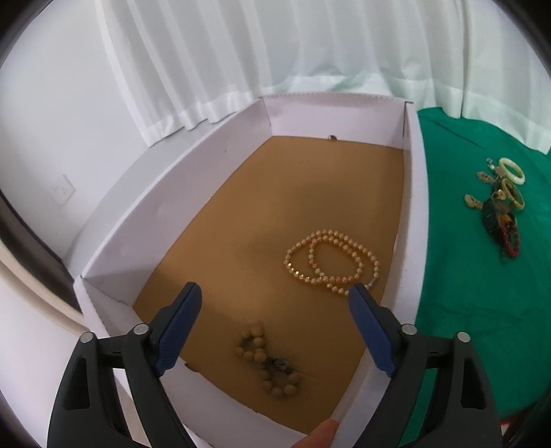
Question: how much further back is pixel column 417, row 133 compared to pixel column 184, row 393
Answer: The difference in camera distance, pixel column 417, row 133 minus pixel column 184, row 393, is 6.2 centimetres.

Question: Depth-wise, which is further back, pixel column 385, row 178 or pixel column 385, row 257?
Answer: Of pixel column 385, row 178 and pixel column 385, row 257, the more distant from the viewpoint is pixel column 385, row 178.

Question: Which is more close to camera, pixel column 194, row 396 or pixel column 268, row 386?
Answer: Of pixel column 268, row 386 and pixel column 194, row 396, the one nearer the lens is pixel column 194, row 396.

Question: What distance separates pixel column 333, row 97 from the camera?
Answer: Looking through the camera, pixel column 333, row 97 is about 30.6 centimetres away.

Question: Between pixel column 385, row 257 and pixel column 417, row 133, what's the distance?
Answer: Straight-line distance, pixel column 385, row 257 to pixel column 417, row 133: 14.3 centimetres.

